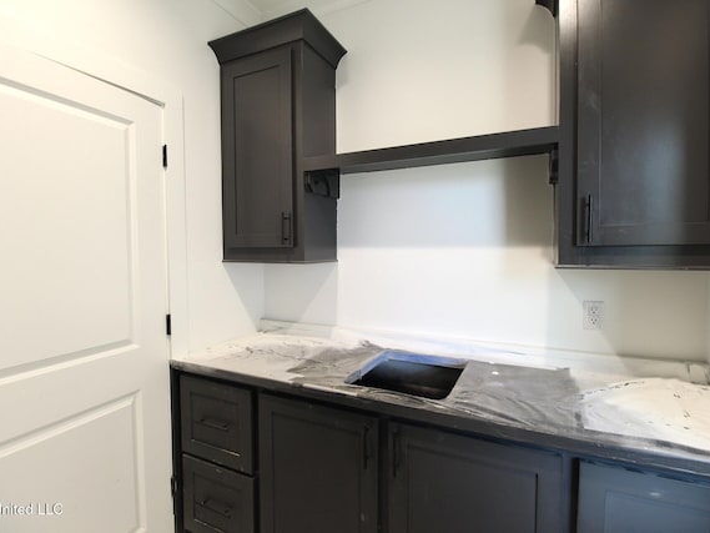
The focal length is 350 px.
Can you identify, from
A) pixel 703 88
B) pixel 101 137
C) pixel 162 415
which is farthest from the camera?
pixel 162 415

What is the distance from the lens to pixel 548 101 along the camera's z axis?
1472mm

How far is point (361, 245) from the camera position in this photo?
6.20ft

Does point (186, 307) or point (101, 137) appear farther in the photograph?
point (186, 307)

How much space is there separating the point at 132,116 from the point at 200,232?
558 mm

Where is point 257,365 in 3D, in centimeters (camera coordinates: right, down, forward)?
(-42, 42, 150)

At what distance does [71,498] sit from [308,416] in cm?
88

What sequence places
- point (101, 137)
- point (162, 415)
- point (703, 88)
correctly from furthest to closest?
1. point (162, 415)
2. point (101, 137)
3. point (703, 88)

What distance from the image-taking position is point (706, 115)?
3.28ft

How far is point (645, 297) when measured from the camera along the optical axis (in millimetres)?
1378

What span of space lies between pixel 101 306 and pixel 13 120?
2.16 ft

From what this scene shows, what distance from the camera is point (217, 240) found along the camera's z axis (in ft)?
5.99

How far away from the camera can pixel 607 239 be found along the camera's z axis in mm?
1105

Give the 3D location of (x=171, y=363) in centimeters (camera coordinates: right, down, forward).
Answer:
(-83, 44, 157)

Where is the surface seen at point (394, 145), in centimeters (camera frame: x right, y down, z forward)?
(20, -62, 177)

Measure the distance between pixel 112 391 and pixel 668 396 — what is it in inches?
78.5

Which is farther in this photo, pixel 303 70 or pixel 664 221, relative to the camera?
pixel 303 70

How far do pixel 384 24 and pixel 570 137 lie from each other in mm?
1151

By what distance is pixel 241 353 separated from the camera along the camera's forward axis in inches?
65.8

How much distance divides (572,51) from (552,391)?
3.73ft

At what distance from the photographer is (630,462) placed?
880 mm

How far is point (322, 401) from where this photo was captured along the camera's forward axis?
1251 mm
